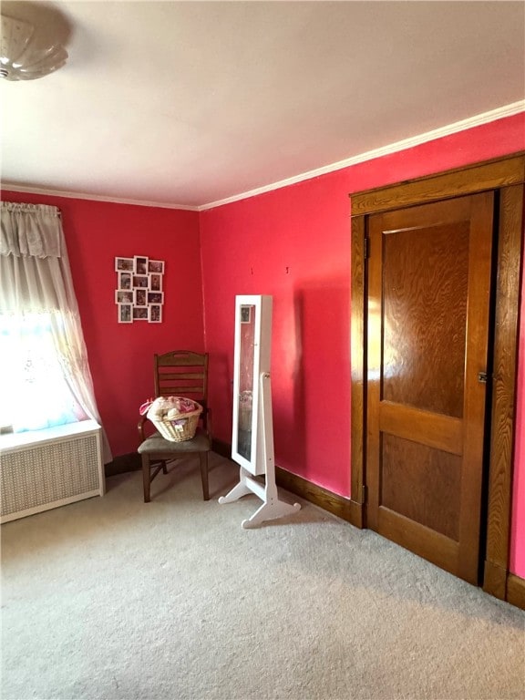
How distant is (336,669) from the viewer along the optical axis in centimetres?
173

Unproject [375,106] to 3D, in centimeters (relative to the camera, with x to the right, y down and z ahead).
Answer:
(48, -103, 180)

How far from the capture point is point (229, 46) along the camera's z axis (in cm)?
133

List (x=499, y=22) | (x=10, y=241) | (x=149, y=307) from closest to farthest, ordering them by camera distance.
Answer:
(x=499, y=22) → (x=10, y=241) → (x=149, y=307)

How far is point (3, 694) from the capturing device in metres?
1.66

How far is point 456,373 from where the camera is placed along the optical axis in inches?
85.3

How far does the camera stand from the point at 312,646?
1843mm

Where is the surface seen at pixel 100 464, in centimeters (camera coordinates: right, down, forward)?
(-123, 87, 322)

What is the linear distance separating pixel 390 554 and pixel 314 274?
178 cm

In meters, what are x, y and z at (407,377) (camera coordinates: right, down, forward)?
(0.82, 0.16, 2.39)

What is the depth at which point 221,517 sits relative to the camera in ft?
9.52

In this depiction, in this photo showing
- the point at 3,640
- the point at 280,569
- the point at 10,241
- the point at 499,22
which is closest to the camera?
the point at 499,22

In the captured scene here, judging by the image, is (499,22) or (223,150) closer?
(499,22)

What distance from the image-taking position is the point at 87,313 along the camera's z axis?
11.2 ft

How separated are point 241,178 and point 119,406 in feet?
6.90

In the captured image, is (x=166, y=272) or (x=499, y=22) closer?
(x=499, y=22)

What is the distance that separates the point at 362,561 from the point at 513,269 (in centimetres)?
173

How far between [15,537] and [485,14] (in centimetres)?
342

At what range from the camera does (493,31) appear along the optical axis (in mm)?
1288

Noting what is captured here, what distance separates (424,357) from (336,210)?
1073 mm

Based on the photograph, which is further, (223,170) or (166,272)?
(166,272)

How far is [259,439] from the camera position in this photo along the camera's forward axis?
9.26 feet

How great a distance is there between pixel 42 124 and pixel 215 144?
2.64 feet
